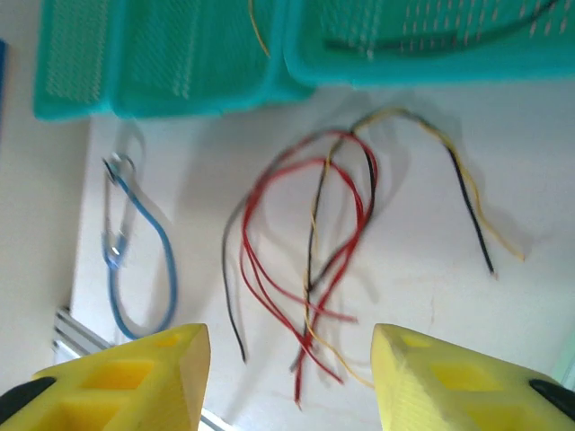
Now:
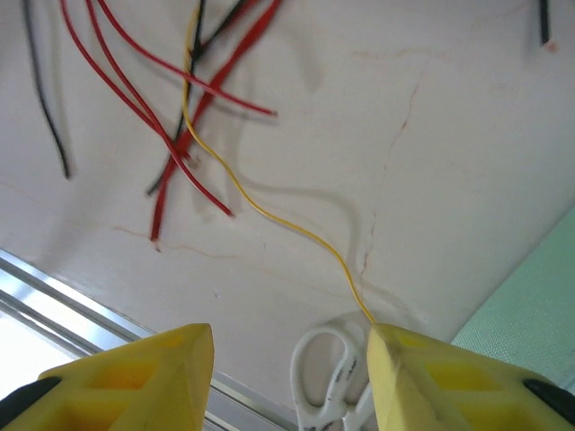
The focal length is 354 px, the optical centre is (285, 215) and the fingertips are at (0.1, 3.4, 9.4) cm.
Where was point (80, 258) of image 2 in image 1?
[251, 414]
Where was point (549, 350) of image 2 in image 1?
out of view
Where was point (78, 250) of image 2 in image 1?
[250, 409]
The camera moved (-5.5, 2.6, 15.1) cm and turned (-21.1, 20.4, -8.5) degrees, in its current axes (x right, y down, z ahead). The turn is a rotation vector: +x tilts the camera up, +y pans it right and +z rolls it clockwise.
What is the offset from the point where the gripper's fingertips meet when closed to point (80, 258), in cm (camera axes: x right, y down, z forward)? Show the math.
Match in image 1: (251, 414)
Lens distortion: small, but the point shifts too little to triangulate reliably
Estimated depth ≈ 26.0 cm
Right of the camera = (x − centre x) × depth ÷ focal length = (80 − 285) × 26.0 ÷ 354 = -15.1 cm
Down from the camera = (y − centre y) × depth ÷ focal length = (258 − 215) × 26.0 ÷ 354 = 3.2 cm
From the fingertips = (right, down, depth) − fingertips = (-15.1, 3.2, 26.0) − (0.1, 3.4, 9.4) = (-15.2, -0.2, 16.6) cm
Between the fingers? no
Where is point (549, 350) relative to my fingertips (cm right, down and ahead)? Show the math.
Match in image 1: out of view, so can't triangulate
Estimated depth ≈ 11.7 cm
Right of the camera = (x − centre x) × depth ÷ focal length = (549 − 285) × 11.7 ÷ 354 = 8.7 cm
Down from the camera = (y − centre y) × depth ÷ focal length = (350 − 215) × 11.7 ÷ 354 = 4.5 cm
From the fingertips = (right, down, depth) − fingertips = (8.7, 4.5, 11.7) − (0.1, 3.4, 9.4) = (8.6, 1.1, 2.3) cm
Between the fingers? no
